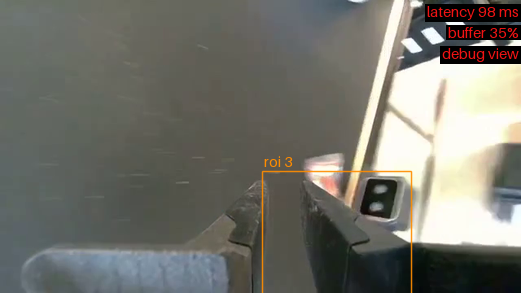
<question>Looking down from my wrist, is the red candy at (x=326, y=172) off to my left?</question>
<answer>No.</answer>
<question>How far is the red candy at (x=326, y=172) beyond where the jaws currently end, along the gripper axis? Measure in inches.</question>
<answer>5.9</answer>
